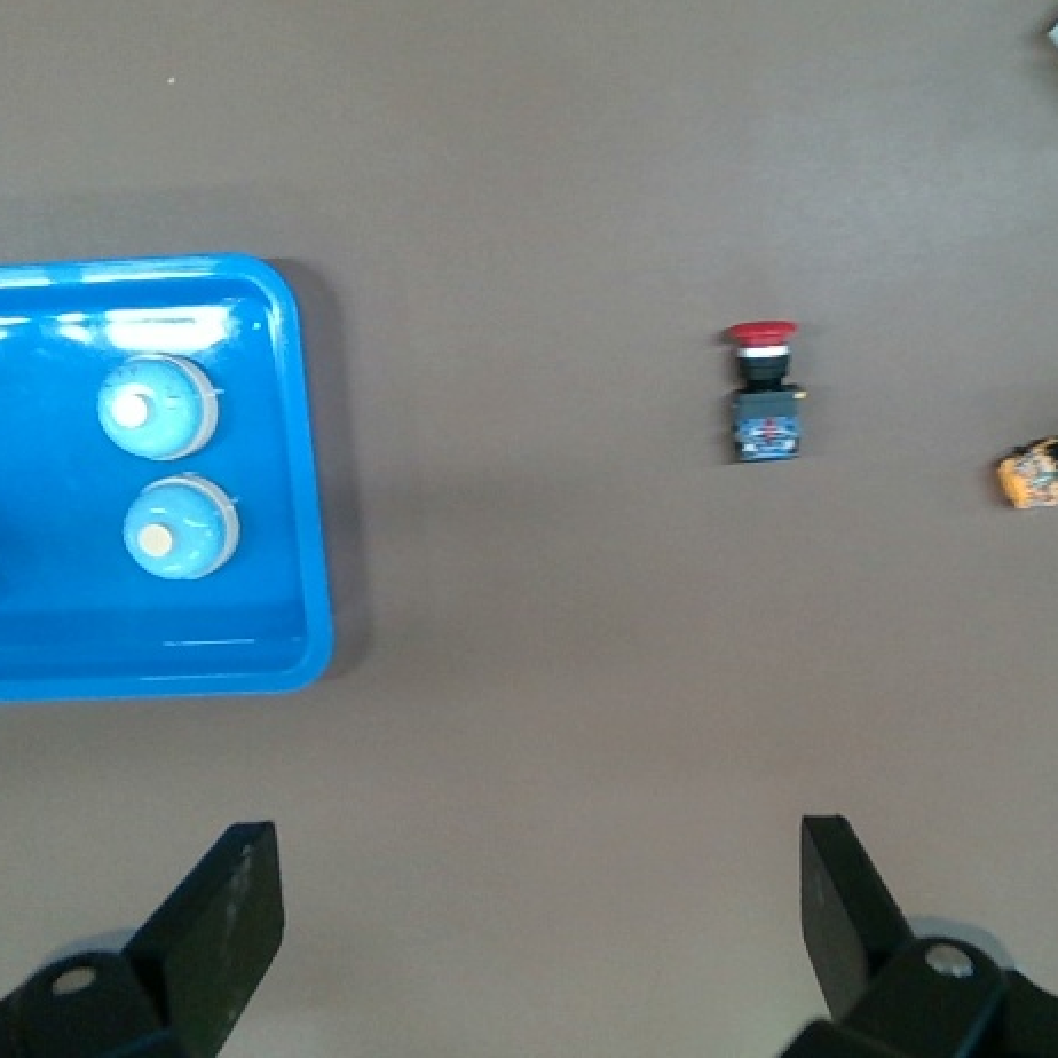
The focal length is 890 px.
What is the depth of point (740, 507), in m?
0.542
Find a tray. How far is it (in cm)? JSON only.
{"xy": [26, 486], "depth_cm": 55.3}
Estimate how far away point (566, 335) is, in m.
0.525
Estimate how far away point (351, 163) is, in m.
0.511
